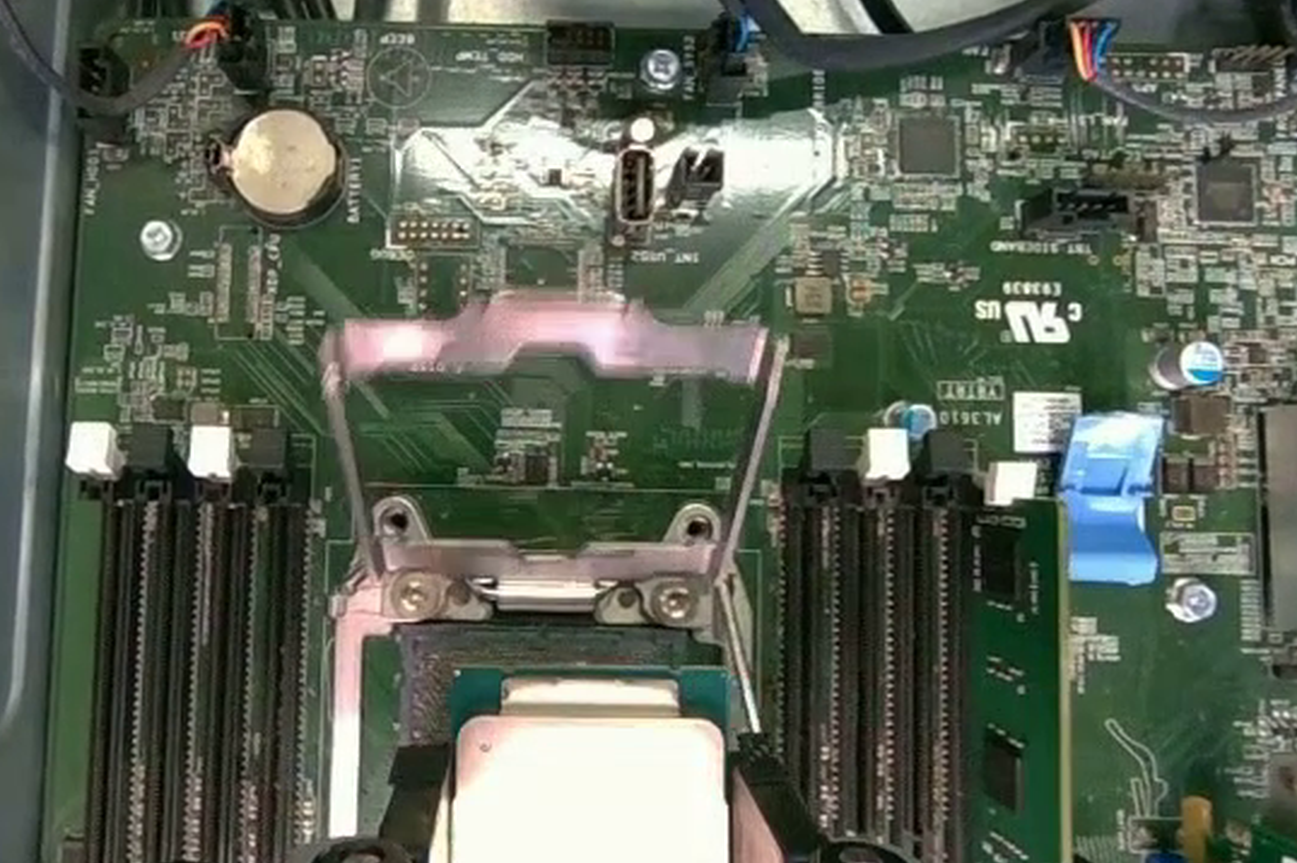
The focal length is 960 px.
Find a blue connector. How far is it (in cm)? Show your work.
Pixel: (1112, 447)
Opposite edges: (1106, 581), (1112, 412)
Apparent size = √((1112 − 1106)² + (581 − 412)²) = 169 px
Physical size ≈ 3.1 cm
Depth = focal length × physical size / apparent size = 960 × 3.1 / 169 = 17.6 cm
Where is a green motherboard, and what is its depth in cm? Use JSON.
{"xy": [975, 247], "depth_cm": 18.2}
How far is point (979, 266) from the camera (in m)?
0.182
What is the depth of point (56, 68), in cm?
17.3
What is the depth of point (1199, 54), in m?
0.187
